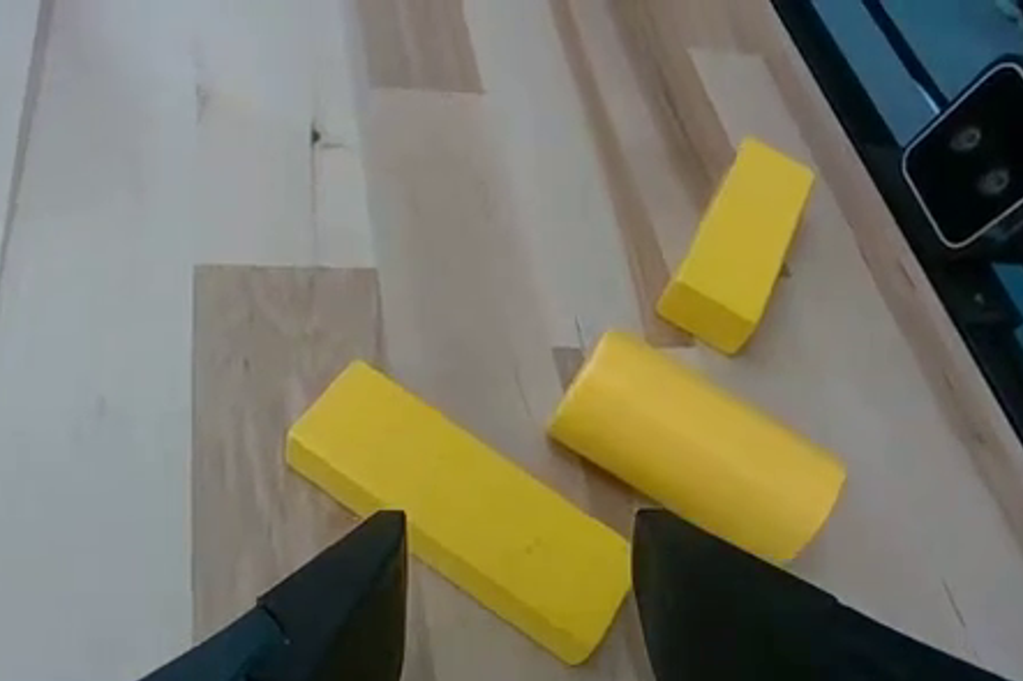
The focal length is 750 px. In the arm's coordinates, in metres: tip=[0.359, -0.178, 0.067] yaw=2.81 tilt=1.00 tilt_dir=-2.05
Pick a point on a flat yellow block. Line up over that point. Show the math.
Flat yellow block: pixel (453, 509)
Spot straight below the gripper: (442, 666)
Offset right in the image ≈ -0.002 m
Offset up in the image ≈ 0.026 m
Image right, in the arm's axes = (cos(yaw), sin(yaw)) = (cos(2.81), sin(2.81)) = (-0.946, 0.326)
Image up, in the arm's axes = (-sin(yaw), cos(yaw)) = (-0.326, -0.946)
Move = offset right * image right + offset up * image up = -0.002 * (-0.946, 0.326) + 0.026 * (-0.326, -0.946) = (-0.007, -0.025) m
New position = tip + move = (0.359, -0.178) + (-0.007, -0.025) = (0.352, -0.203) m
Length of the move = sqrt((-0.007)^2 + (-0.025)^2) = 0.026 m
Lined up to begin with (within 0.02 m)? 0.026 >= 0.02, so no
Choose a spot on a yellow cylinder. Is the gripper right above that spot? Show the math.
Yellow cylinder: pixel (698, 446)
Spot straight below the gripper: (442, 666)
Offset right in the image ≈ 0.049 m
Offset up in the image ≈ 0.040 m
Image right, in the arm's axes = (cos(yaw), sin(yaw)) = (cos(2.81), sin(2.81)) = (-0.946, 0.326)
Image up, in the arm's axes = (-sin(yaw), cos(yaw)) = (-0.326, -0.946)
Move = offset right * image right + offset up * image up = 0.049 * (-0.946, 0.326) + 0.040 * (-0.326, -0.946) = (-0.059, -0.022) m
New position = tip + move = (0.359, -0.178) + (-0.059, -0.022) = (0.300, -0.200) m
Length of the move = sqrt((-0.059)^2 + (-0.022)^2) = 0.063 m
Lined up (within 0.02 m)? 0.063 >= 0.02, so no
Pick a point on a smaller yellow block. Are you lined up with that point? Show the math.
Smaller yellow block: pixel (735, 243)
Spot straight below the gripper: (442, 666)
Offset right in the image ≈ 0.079 m
Offset up in the image ≈ 0.116 m
Image right, in the arm's axes = (cos(yaw), sin(yaw)) = (cos(2.81), sin(2.81)) = (-0.946, 0.326)
Image up, in the arm's axes = (-sin(yaw), cos(yaw)) = (-0.326, -0.946)
Move = offset right * image right + offset up * image up = 0.079 * (-0.946, 0.326) + 0.116 * (-0.326, -0.946) = (-0.113, -0.084) m
New position = tip + move = (0.359, -0.178) + (-0.113, -0.084) = (0.246, -0.262) m
Length of the move = sqrt((-0.113)^2 + (-0.084)^2) = 0.141 m
Lined up (within 0.02 m)? 0.141 >= 0.02, so no
